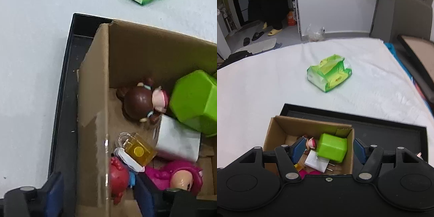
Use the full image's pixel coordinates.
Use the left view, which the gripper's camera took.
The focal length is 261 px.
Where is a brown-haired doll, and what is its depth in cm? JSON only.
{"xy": [141, 103], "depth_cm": 23.8}
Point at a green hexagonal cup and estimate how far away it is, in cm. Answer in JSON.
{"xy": [206, 103], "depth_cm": 21.3}
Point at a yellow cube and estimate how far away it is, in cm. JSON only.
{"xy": [139, 150], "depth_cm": 22.5}
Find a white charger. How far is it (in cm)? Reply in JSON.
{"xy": [178, 141], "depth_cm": 23.5}
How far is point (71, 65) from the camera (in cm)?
27.4
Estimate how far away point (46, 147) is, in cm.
24.4
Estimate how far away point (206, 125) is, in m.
0.228
